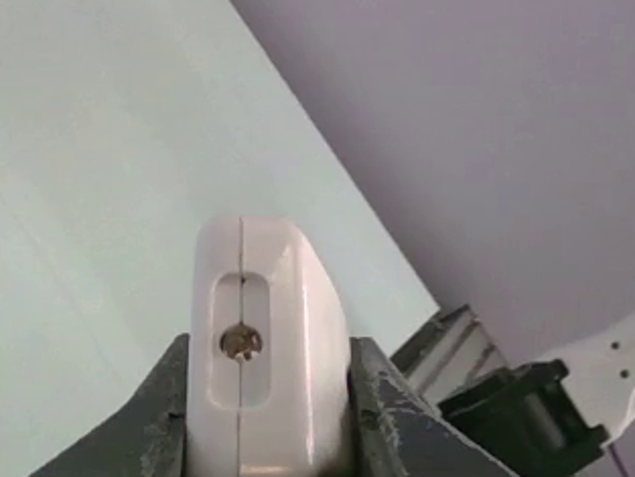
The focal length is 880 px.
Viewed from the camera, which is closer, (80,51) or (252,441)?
(252,441)

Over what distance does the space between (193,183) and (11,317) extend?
22.7cm

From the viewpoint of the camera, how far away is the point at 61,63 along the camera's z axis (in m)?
0.606

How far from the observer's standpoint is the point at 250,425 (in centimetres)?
10.0

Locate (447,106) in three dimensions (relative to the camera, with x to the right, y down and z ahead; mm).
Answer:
(126, -129, 863)

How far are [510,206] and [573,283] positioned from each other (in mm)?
95

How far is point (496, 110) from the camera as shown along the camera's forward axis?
84.4cm

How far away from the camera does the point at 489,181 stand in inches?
33.87

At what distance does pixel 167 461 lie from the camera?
0.092m

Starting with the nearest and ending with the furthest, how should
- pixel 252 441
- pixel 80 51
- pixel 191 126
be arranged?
pixel 252 441
pixel 80 51
pixel 191 126

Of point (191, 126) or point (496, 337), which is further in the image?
point (496, 337)

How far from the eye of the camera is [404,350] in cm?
76.2

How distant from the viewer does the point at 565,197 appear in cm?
83.4

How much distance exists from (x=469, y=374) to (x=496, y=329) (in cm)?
8.6

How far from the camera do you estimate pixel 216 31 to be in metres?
0.819

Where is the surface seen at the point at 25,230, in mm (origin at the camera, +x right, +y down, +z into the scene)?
(-167, -5, 494)

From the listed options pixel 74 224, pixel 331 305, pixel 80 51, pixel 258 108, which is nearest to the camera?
pixel 331 305

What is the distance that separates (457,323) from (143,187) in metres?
0.378

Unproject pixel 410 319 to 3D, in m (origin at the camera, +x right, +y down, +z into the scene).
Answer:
(0.085, 0.074, 0.803)

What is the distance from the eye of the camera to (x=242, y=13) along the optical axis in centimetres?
93.1

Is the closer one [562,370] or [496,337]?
[562,370]

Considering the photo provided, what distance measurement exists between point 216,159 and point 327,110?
0.246 metres

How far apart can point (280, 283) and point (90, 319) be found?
407 mm
